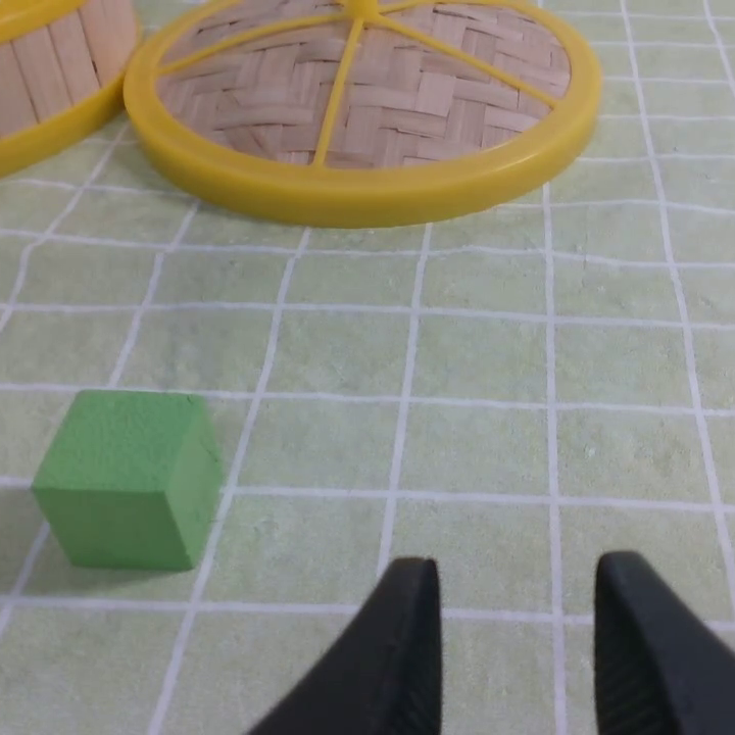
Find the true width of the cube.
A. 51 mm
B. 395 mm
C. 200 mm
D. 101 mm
A

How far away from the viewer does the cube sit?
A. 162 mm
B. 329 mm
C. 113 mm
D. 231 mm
D

